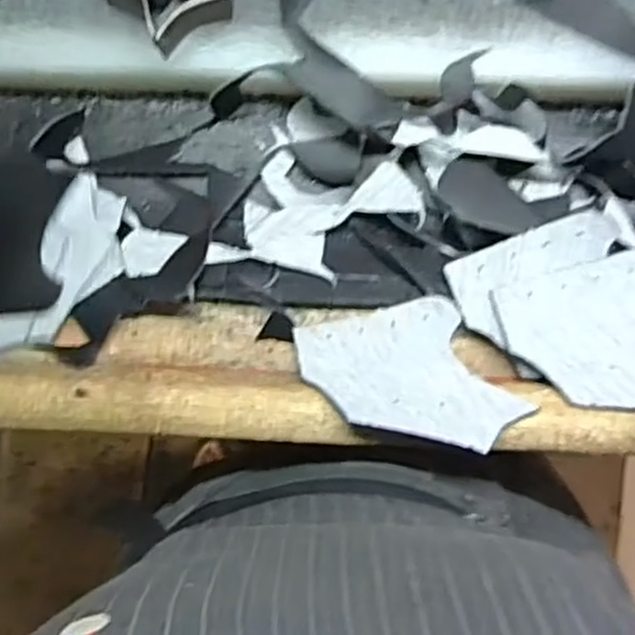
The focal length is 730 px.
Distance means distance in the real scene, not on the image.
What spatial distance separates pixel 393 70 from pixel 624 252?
0.588 ft

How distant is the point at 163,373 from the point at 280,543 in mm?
181

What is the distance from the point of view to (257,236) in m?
0.480

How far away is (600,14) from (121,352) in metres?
0.363

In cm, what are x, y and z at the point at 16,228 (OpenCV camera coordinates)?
(-19.0, -5.6, 45.4)

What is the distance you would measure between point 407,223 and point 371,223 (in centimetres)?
2.6

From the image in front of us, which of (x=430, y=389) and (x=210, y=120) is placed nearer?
(x=430, y=389)

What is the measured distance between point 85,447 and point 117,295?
0.973 metres

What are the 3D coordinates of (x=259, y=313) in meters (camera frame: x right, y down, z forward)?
(-0.038, -0.003, 0.475)

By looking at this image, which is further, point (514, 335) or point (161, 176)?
point (161, 176)

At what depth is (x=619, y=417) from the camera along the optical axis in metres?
0.421

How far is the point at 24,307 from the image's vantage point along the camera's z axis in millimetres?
464

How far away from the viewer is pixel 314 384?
1.428ft

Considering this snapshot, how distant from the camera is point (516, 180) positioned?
0.484 m

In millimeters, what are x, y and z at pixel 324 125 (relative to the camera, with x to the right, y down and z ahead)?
(4, -126, 490)

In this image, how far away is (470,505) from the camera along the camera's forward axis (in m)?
0.415

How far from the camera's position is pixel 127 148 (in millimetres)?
504

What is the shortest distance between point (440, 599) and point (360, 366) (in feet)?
0.729

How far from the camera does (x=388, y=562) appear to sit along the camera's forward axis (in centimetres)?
25.7

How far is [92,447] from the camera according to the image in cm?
136.0
